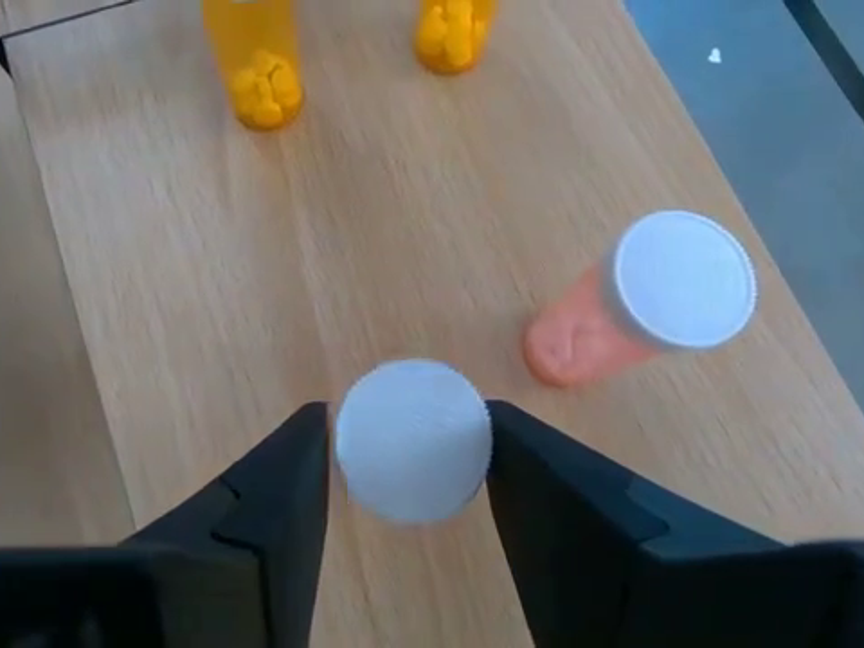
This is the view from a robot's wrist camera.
1. Placing cropped thumbnails of the orange bottle at pixel (258,54) and the pink bottle at pixel (661,299) side by side in their original left-to-right order, which would be at the right end, the orange bottle at pixel (258,54) or the pink bottle at pixel (661,299)?
The pink bottle.
2. If you removed whichever of the orange bottle at pixel (258,54) or the pink bottle at pixel (661,299) is further left in the image, which would remain?
The pink bottle.
3. Suppose you tipped the photo onto its side so its top edge faced right. Which of the pink bottle at pixel (661,299) or the orange bottle at pixel (258,54) would sit nearer the left edge?
The pink bottle.
4. In 'the pink bottle at pixel (661,299) is ___ the camera than the orange bottle at pixel (258,54)', which phrase, closer to or farther from, would make the sentence right?
Closer to.
